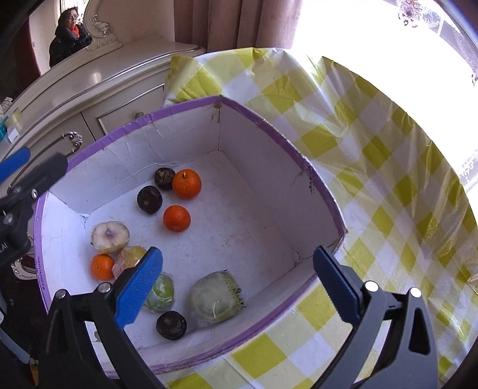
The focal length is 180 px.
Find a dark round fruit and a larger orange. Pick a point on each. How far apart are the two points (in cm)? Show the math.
Dark round fruit: pixel (171, 325), depth ≈ 16.9 cm
Larger orange: pixel (187, 183), depth ≈ 25.4 cm
Gap in the image plane ≈ 17.1 cm
Depth gap = 25.4 - 16.9 = 8.5 cm
Straight-line distance = √(gap in the image plane² + depth gap²) = √(17.1² + 8.5²) = 19.1 cm
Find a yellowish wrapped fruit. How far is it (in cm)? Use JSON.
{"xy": [129, 257], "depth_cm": 18.8}
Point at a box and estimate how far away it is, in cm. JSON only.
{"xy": [191, 104], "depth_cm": 22.2}
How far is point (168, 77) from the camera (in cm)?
22.6
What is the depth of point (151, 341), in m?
0.170
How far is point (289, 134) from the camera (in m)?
0.319
